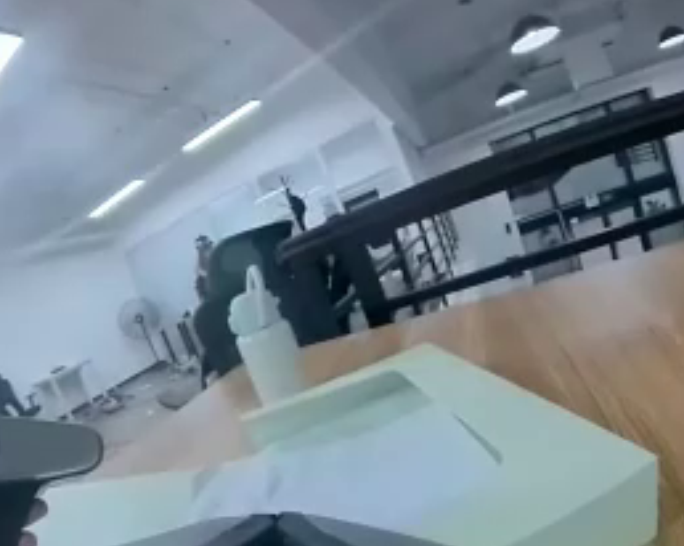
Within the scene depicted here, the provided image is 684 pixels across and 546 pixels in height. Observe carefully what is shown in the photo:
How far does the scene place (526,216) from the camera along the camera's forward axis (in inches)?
245.71

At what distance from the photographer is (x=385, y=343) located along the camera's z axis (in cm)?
72.7

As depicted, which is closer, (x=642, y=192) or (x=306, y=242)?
(x=306, y=242)

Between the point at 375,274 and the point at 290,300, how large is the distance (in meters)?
0.277

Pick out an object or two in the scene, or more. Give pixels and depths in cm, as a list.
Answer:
- folder [507, 459]: 20.6 cm

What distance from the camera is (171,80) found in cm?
391.8

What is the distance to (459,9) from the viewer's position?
401.4cm

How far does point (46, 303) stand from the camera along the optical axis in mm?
4854

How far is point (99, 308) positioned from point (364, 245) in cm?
589.4

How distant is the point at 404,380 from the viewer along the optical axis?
16.71 inches

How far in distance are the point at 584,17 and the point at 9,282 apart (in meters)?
8.557

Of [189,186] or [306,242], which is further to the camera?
[189,186]

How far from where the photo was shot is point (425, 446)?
1.073ft

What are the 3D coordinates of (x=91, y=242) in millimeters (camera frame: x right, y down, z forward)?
(-3900, -556, 5599)

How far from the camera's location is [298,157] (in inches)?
211.81

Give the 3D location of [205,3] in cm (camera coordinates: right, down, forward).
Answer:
(-114.9, -245.1, 318.0)

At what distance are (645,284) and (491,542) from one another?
1.758ft

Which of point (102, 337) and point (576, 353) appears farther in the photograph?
point (102, 337)
